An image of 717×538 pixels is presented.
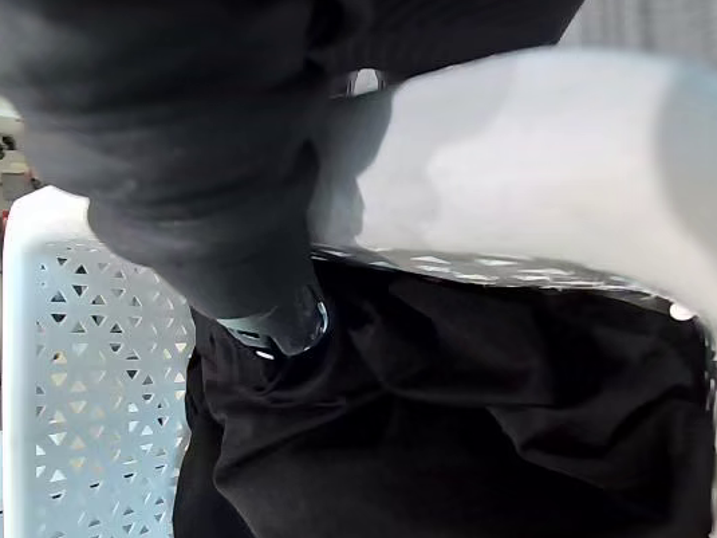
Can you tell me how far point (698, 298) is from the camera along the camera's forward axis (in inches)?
2.28

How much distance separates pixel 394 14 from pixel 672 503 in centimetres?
11.2

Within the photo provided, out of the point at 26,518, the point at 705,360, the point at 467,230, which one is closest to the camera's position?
the point at 467,230

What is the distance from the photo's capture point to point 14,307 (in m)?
0.155

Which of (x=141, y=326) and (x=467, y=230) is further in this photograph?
(x=141, y=326)

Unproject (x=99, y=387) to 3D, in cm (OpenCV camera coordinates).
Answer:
(-12.3, 5.6, 18.3)

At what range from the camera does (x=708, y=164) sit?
5.2 cm

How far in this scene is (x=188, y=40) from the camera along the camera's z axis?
0.151 ft

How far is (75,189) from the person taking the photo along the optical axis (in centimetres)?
5.8

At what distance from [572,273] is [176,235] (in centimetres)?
6.6

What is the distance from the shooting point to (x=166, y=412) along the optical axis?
204 millimetres

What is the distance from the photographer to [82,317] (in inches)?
6.97

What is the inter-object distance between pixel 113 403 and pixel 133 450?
2.7 cm

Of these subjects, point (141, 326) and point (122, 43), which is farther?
point (141, 326)

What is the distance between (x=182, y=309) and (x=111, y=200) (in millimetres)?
163

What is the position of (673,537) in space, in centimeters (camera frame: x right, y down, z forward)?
(6.8, 5.8, 8.6)

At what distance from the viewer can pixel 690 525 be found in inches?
3.36

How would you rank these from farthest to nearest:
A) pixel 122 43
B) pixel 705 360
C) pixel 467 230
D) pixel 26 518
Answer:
pixel 26 518, pixel 705 360, pixel 467 230, pixel 122 43

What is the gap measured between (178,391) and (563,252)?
0.204 metres

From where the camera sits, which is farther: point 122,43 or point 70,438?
point 70,438

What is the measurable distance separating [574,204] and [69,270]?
19.3 cm

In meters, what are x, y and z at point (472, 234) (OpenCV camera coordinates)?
(0.017, -0.005, 0.063)

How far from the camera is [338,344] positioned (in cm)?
10.5
